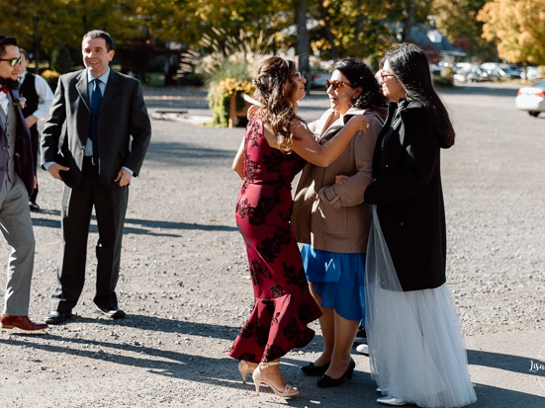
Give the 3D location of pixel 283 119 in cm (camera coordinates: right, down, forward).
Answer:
(6, -45, 467)

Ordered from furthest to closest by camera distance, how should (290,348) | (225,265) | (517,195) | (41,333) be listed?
(517,195), (225,265), (41,333), (290,348)

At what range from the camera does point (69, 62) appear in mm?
43077

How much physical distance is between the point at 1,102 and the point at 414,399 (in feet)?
10.9

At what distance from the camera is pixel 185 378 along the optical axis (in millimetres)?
5231

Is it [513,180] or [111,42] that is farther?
[513,180]

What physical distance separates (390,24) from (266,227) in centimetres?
6177

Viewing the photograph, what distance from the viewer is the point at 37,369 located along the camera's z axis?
17.4 ft

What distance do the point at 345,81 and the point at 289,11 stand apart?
47.3 metres

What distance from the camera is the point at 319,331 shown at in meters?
6.29

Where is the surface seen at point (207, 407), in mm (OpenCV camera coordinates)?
(-346, 1082, 4736)

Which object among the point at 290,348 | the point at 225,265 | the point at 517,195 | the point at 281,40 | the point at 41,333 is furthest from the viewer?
the point at 281,40

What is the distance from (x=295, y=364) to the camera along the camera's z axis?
5561mm

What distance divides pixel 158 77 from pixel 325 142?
53.4m

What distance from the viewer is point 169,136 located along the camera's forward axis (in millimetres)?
20795

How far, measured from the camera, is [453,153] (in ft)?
60.8

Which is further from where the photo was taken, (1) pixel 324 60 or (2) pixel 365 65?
(1) pixel 324 60

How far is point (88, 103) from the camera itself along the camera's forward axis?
6.28m

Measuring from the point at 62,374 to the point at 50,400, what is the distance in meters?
0.46

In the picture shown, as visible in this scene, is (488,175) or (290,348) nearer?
(290,348)

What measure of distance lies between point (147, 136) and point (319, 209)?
1.84 meters

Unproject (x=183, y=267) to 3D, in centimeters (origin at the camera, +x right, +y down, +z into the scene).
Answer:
(-82, 58, 822)

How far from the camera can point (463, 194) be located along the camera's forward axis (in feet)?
42.8
